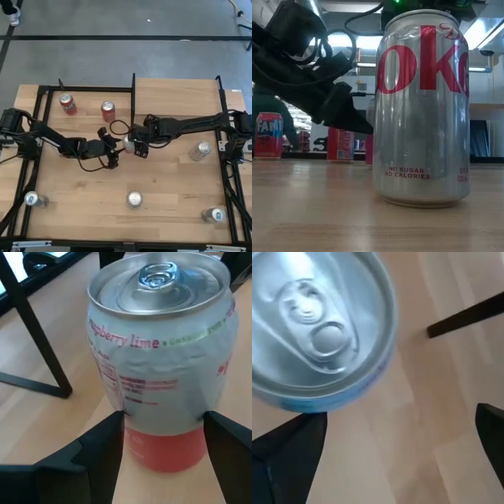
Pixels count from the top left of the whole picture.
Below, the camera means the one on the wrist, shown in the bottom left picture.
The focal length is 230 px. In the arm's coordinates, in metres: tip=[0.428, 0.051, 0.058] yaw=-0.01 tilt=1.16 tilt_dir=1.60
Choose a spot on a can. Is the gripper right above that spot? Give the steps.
Can: pixel (161, 357)
Spot straight below the gripper: (163, 420)
Gap right in the picture ≈ 0.001 m
Gap up in the picture ≈ -0.003 m
Picture right, in the arm's axes = (cos(yaw), sin(yaw)) = (cos(-0.01), sin(-0.01)) = (1.000, -0.010)
Picture up, in the arm's axes = (-sin(yaw), cos(yaw)) = (0.010, 1.000)
Move = gap right × picture right + gap up × picture up = 0.001 × (1.000, -0.010) + (-0.003) × (0.010, 1.000) = (0.001, -0.003) m
Goal = tip + move = (0.428, 0.051) + (0.001, -0.003) = (0.429, 0.048) m
Length of the move = √(0.001² + (-0.003)²) = 0.003 m
Lined up (within 0.02 m)? 0.003 < 0.02, so yes
